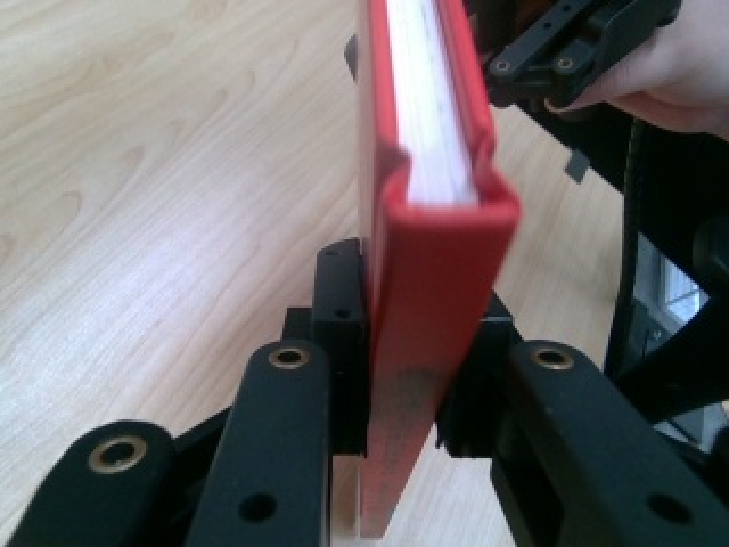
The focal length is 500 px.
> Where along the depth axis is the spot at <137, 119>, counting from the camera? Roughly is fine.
31 cm
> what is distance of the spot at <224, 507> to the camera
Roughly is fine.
5 cm
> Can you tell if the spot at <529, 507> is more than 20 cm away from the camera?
no
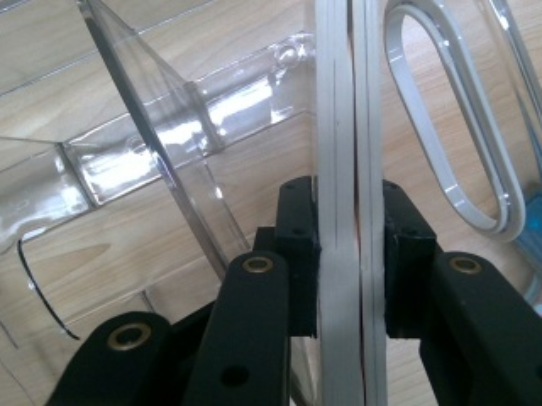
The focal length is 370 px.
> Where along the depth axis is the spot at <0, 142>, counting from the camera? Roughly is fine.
22 cm
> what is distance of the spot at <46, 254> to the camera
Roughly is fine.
23 cm
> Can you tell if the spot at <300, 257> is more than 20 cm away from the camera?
no
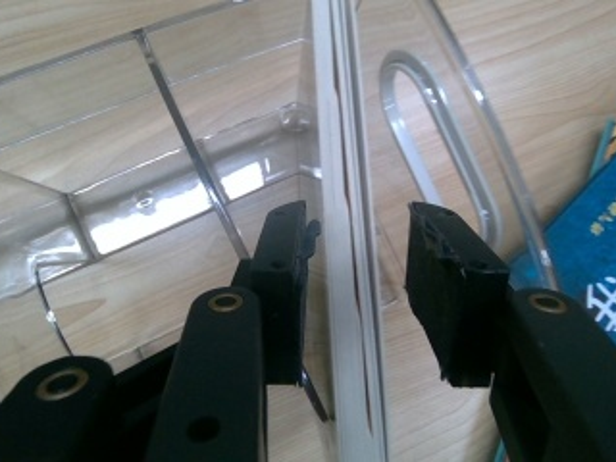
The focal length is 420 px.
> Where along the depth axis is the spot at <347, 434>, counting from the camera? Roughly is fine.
8 cm
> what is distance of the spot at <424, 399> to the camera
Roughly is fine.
27 cm
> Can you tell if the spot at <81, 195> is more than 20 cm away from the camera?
yes
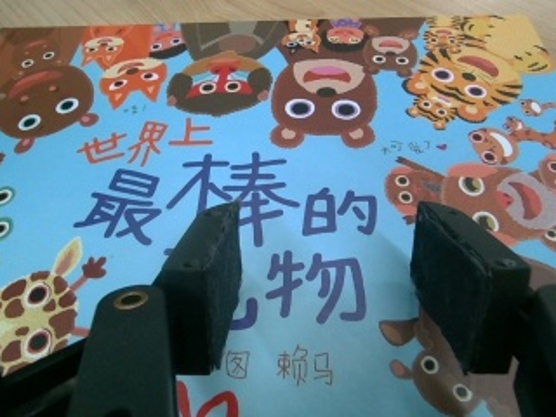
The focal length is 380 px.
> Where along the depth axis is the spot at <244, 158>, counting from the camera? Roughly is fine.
14 cm
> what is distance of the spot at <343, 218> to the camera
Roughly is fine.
12 cm
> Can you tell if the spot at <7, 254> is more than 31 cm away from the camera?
no
